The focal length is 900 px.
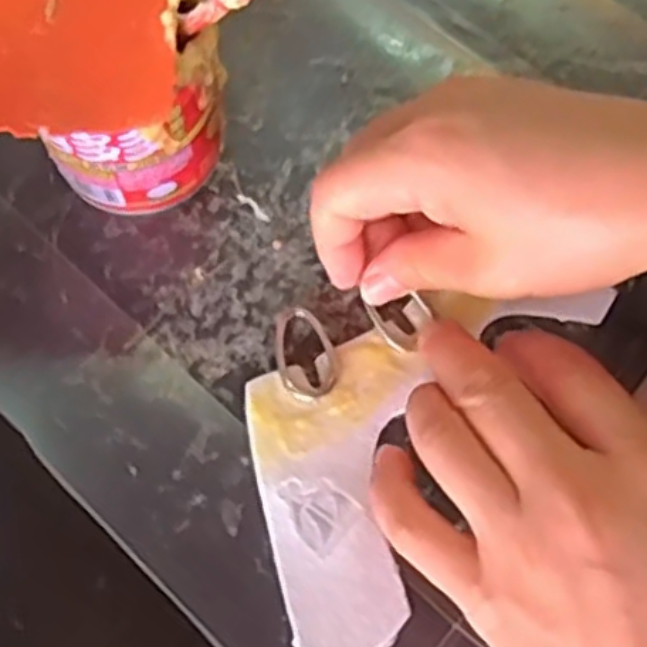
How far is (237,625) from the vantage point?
0.28 meters

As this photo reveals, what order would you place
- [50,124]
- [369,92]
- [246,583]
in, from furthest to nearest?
[369,92] → [246,583] → [50,124]

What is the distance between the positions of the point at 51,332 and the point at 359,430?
111mm

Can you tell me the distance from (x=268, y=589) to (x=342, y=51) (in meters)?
0.20

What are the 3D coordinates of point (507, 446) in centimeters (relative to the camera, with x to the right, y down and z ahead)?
(4.9, 3.3, 24.8)

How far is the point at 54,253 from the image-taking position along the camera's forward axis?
320 millimetres

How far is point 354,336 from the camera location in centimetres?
31.4

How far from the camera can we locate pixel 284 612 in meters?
0.28

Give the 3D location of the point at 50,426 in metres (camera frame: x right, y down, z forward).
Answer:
(-0.090, 0.034, 0.290)

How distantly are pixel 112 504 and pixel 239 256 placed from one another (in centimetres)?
9.7

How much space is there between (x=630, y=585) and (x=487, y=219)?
3.94 inches

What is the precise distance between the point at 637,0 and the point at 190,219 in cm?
19.6

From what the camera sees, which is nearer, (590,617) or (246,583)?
(590,617)

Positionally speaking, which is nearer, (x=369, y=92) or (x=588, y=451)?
(x=588, y=451)

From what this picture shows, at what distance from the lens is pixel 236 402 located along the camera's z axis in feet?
1.00

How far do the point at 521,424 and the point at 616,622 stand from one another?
53mm

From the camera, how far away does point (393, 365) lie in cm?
30.8

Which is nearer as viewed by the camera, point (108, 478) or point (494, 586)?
point (494, 586)

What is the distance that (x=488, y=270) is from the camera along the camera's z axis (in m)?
0.26

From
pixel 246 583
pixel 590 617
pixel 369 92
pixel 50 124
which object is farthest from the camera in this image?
pixel 369 92

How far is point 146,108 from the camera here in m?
0.26

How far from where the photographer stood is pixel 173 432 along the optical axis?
0.981 ft

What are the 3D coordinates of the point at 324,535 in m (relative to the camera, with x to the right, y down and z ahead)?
(0.000, 0.067, 0.288)
